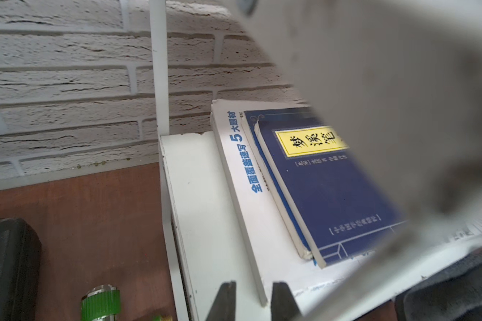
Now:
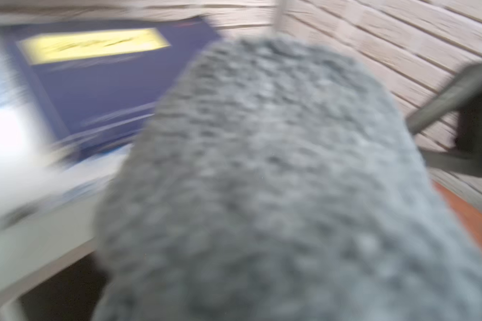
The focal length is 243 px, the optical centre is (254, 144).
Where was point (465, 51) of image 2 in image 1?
out of view
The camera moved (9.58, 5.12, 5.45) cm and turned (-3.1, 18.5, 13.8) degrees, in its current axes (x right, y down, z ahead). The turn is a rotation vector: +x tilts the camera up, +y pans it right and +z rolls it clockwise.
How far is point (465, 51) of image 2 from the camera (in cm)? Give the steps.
In image 1: out of view, so can't triangulate
Depth by eye ~ 49.6 cm
